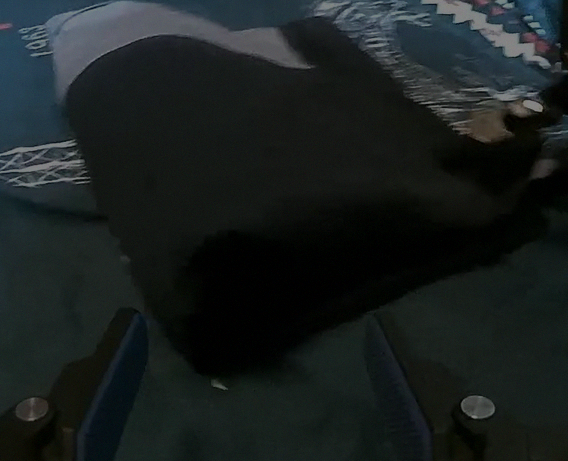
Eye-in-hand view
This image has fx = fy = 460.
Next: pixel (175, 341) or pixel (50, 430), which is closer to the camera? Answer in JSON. {"result": "pixel (50, 430)"}
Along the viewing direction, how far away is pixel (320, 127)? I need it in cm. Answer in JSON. {"result_cm": 30.4}
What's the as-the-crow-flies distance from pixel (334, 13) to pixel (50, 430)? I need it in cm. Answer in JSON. {"result_cm": 58.3}
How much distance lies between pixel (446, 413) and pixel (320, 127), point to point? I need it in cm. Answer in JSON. {"result_cm": 24.8}
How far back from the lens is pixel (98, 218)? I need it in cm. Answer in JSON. {"result_cm": 25.7}
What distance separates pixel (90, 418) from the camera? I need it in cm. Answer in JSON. {"result_cm": 7.3}
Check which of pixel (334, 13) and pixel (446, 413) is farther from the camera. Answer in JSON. {"result": "pixel (334, 13)"}
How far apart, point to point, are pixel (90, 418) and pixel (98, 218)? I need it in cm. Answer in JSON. {"result_cm": 20.3}
